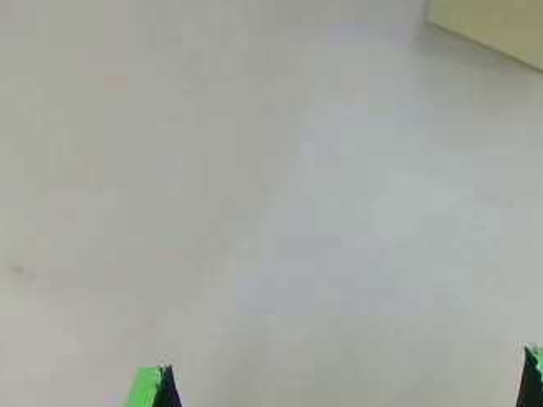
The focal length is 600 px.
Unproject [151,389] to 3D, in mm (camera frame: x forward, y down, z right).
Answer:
(129, 41, -28)

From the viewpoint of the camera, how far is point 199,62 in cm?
35.5

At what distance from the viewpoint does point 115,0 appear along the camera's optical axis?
370mm

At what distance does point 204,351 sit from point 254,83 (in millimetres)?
156

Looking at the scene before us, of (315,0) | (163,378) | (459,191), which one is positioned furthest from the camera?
(315,0)

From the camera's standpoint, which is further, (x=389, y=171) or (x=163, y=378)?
(x=389, y=171)

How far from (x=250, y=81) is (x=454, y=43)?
0.123 m

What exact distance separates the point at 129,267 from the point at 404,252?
0.155 m

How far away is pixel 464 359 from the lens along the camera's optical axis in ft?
1.002

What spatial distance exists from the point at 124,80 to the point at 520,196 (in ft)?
0.803

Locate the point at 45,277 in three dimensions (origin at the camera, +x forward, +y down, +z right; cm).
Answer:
(34.3, 4.3, -13.6)

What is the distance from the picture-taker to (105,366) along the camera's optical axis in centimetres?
32.9

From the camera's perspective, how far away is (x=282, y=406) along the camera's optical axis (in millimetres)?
314

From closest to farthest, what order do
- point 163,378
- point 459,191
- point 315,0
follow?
point 163,378
point 459,191
point 315,0

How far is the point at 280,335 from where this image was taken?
0.321 meters

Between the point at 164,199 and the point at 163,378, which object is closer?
the point at 163,378

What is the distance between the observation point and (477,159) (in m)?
0.324

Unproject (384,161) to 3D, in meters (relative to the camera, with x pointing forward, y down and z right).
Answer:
(0.330, -0.024, 0.063)

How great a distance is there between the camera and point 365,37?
0.345m

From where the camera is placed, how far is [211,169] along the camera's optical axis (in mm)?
342

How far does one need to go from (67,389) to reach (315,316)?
153 millimetres

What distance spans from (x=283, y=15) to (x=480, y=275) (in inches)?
7.56
